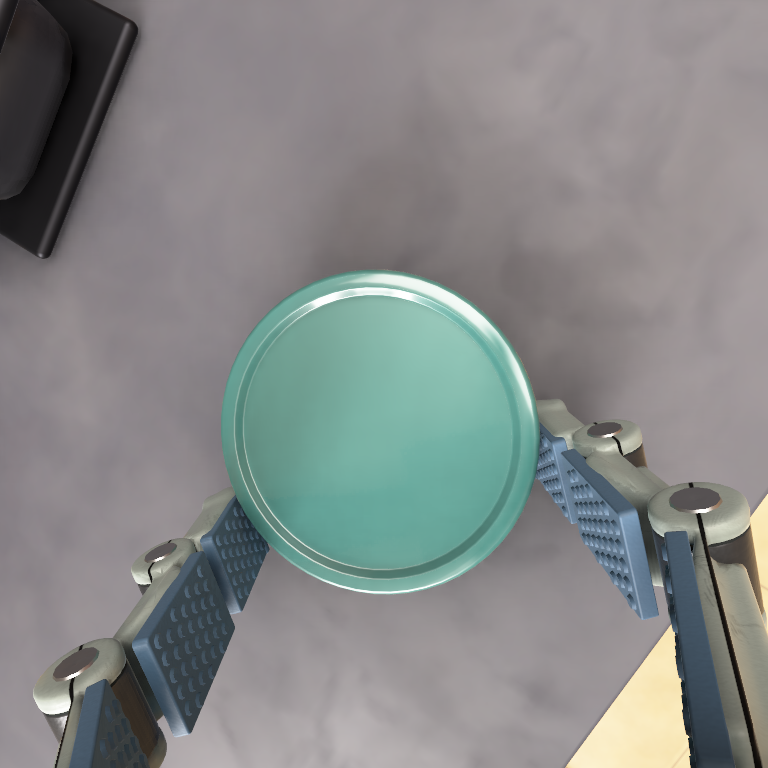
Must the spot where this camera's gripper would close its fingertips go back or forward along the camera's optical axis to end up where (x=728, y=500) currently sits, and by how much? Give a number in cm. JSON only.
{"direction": "back", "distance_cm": 6.9}

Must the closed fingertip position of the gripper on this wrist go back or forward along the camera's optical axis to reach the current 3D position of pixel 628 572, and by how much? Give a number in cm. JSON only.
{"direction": "back", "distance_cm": 5.7}

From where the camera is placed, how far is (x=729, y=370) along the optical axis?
168 millimetres

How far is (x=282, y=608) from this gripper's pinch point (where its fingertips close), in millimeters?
76

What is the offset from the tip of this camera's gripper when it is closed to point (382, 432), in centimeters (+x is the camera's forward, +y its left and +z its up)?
(-0.6, 0.2, 2.1)

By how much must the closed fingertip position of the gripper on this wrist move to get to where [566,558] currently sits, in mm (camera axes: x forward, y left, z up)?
(18, -57, -22)

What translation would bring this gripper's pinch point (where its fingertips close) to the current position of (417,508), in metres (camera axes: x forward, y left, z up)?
(-0.007, -0.008, 0.000)

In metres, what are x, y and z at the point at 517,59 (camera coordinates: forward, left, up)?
(0.174, -0.041, 0.099)

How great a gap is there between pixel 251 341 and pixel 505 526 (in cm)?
8.8

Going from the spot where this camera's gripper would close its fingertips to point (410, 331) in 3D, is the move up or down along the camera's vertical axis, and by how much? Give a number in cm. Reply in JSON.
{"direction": "up", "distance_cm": 4.9}

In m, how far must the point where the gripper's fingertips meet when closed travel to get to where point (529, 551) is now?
0.054

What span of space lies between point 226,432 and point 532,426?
3.46 inches

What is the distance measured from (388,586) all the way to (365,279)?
8.7cm

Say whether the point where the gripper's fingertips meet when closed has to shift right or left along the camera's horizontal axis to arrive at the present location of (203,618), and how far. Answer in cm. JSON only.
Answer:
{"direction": "left", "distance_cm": 4.4}

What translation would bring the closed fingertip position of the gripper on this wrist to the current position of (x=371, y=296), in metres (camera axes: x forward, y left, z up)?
(-0.009, 0.005, 0.059)

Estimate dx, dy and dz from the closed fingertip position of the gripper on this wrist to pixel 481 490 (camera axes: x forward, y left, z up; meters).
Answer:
(-0.011, -0.025, 0.006)

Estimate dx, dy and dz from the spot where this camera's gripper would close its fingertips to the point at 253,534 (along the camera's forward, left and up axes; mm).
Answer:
(10, 42, -12)

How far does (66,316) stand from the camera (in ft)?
0.725

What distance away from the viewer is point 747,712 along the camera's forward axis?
0.063 m

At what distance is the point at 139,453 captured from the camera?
0.219 m
